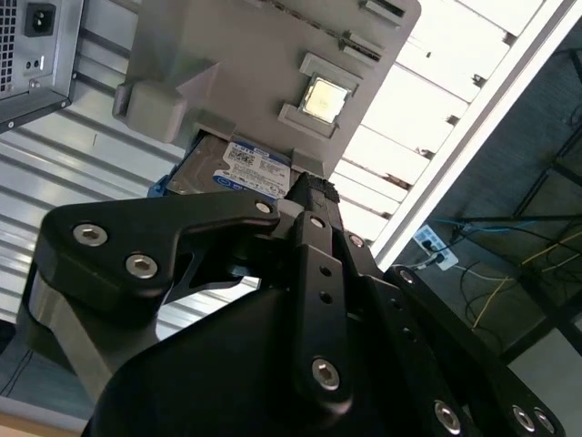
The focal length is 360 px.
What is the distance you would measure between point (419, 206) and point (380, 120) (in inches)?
4.31

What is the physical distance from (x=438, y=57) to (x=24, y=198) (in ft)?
1.511

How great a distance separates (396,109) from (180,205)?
301 mm

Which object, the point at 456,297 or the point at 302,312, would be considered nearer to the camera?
the point at 302,312

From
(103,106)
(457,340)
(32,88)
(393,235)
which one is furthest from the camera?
(393,235)

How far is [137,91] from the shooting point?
20.3 cm

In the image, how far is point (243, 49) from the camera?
1.041 ft

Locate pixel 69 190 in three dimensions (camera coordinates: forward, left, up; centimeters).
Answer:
(39.7, 24.5, 2.8)

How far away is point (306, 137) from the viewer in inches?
13.93

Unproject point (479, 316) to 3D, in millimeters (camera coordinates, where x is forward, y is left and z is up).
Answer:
(1557, -828, -437)

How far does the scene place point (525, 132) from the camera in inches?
46.51

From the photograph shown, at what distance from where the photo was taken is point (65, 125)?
0.361 metres

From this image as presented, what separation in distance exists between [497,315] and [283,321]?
69.54 inches

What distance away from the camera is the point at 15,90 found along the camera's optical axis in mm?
287

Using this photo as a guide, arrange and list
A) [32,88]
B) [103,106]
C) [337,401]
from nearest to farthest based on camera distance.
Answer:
[337,401] < [32,88] < [103,106]

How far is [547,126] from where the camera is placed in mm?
1168

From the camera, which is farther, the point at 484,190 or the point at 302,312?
the point at 484,190

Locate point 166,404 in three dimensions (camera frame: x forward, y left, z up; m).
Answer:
(0.056, 0.019, -0.029)

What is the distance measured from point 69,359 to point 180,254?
0.033 m

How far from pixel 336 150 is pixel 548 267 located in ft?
4.725

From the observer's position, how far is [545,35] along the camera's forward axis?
312 millimetres

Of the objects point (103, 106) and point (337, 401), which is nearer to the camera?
point (337, 401)

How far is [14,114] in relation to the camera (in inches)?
10.91
